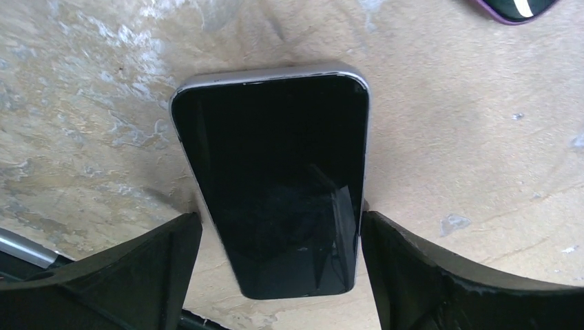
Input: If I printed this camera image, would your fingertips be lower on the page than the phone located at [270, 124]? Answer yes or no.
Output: Yes
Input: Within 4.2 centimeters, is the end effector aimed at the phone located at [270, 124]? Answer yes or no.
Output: No
